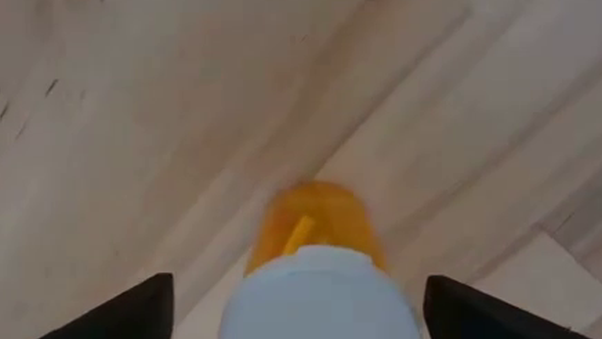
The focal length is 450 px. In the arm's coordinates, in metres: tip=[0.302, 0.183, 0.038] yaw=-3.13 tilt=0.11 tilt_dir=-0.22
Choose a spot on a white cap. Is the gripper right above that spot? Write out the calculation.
White cap: at (318, 334)
Where the gripper would land: (309, 300)
Offset right in the picture ≈ 0.003 m
Offset up in the picture ≈ 0.002 m
Picture right, in the arm's axes = (cos(yaw), sin(yaw)) = (cos(-3.13), sin(-3.13)) = (-1.000, -0.012)
Picture up, in the arm's axes = (-sin(yaw), cos(yaw)) = (0.012, -1.000)
Move = offset right × picture right + offset up × picture up = 0.003 × (-1.000, -0.012) + 0.002 × (0.012, -1.000) = (-0.003, -0.002) m
Target = tip + move = (0.302, 0.183) + (-0.003, -0.002) = (0.299, 0.181) m
Length of the move = √((-0.003)² + (-0.002)²) = 0.004 m
Lined up (within 0.02 m)? 0.004 < 0.02, so yes
